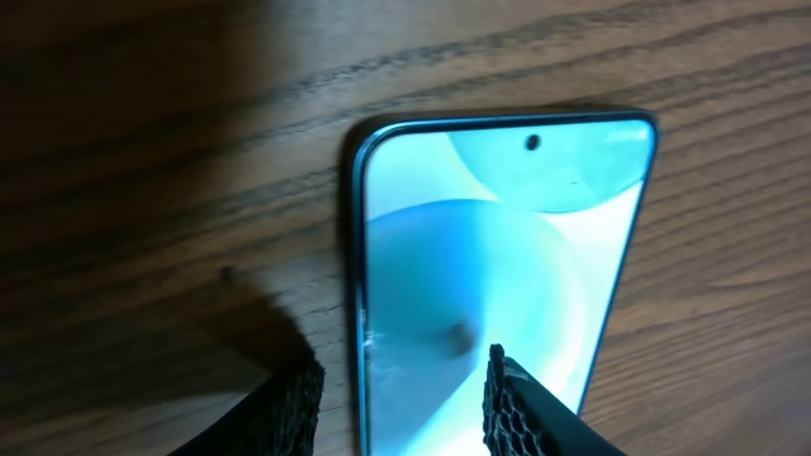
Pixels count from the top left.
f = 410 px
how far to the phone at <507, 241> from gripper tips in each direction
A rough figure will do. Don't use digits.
Right by twenty-four millimetres, up by twenty-seven millimetres, forward by fourteen millimetres.
